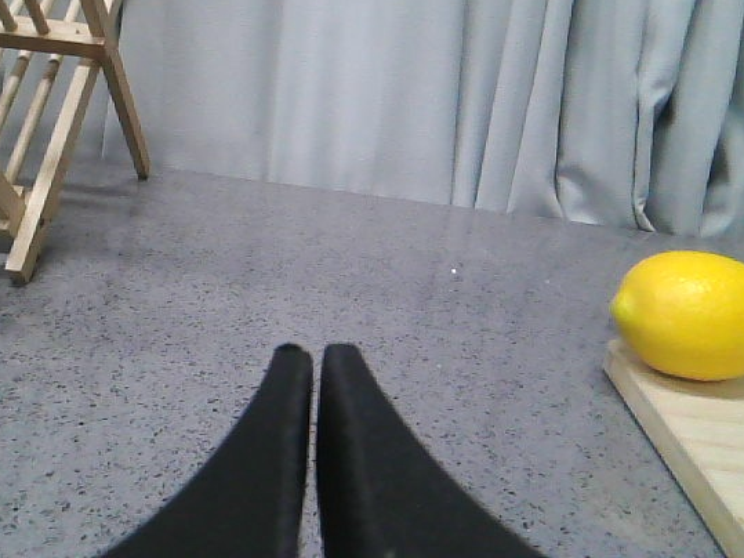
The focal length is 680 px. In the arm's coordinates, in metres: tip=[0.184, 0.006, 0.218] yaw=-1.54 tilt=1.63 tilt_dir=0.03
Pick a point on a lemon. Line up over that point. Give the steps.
Lemon: pixel (683, 308)
Spot straight below the gripper: below the image
Error right in the image ≈ 0.187 m
Error up in the image ≈ 0.193 m
Image right, in the arm's axes = (cos(yaw), sin(yaw)) = (cos(-1.54), sin(-1.54)) = (0.031, -1.000)
Image up, in the arm's axes = (-sin(yaw), cos(yaw)) = (1.000, 0.031)
Move = error right * image right + error up * image up = 0.187 * (0.031, -1.000) + 0.193 * (1.000, 0.031) = (0.199, -0.181) m
Goal = tip + move = (0.184, 0.006) + (0.199, -0.181) = (0.383, -0.175) m
Length of the move = sqrt(0.199^2 + (-0.181)^2) = 0.269 m
Lined up before the move (within 0.02 m)? 0.269 >= 0.02, so no
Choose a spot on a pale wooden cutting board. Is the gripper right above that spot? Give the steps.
Pale wooden cutting board: pixel (701, 426)
Spot straight below the gripper: below the image
Error right in the image ≈ 0.190 m
Error up in the image ≈ 0.162 m
Image right, in the arm's axes = (cos(yaw), sin(yaw)) = (cos(-1.54), sin(-1.54)) = (0.031, -1.000)
Image up, in the arm's axes = (-sin(yaw), cos(yaw)) = (1.000, 0.031)
Move = error right * image right + error up * image up = 0.190 * (0.031, -1.000) + 0.162 * (1.000, 0.031) = (0.168, -0.185) m
Goal = tip + move = (0.184, 0.006) + (0.168, -0.185) = (0.352, -0.179) m
Length of the move = sqrt(0.168^2 + (-0.185)^2) = 0.250 m
Lined up (within 0.02 m)? 0.250 >= 0.02, so no
